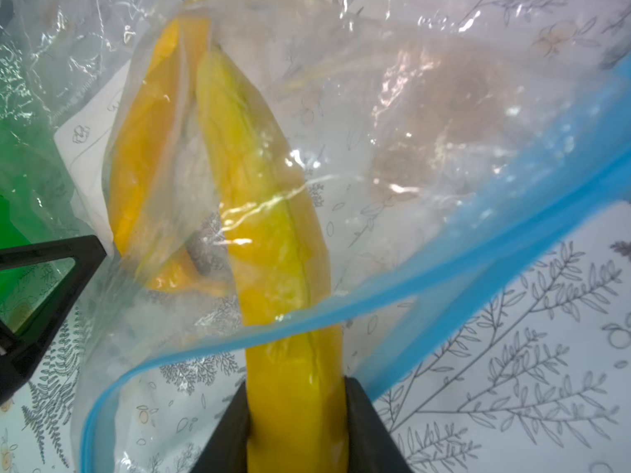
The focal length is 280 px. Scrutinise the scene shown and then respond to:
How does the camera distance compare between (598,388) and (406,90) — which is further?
(406,90)

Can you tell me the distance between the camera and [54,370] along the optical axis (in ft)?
0.68

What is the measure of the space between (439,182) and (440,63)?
0.06 meters

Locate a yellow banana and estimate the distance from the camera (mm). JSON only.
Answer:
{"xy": [280, 252], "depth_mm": 76}

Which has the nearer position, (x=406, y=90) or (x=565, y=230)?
(x=565, y=230)

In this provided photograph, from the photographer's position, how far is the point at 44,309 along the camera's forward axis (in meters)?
0.14

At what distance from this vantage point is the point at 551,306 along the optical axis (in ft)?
0.40

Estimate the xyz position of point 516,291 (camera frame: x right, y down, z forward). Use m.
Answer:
(0.085, 0.022, 0.126)

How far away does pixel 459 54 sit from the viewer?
145mm

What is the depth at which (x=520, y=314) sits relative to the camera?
0.12m

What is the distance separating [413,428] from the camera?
12.9 centimetres

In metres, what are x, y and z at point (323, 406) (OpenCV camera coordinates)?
(0.002, 0.040, 0.070)

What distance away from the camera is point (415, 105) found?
0.15m

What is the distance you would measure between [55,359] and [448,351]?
0.28 meters

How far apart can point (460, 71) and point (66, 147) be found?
11.72 inches

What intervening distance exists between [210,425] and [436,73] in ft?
0.72

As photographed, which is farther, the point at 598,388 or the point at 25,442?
the point at 25,442

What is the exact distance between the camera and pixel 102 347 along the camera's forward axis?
193 millimetres
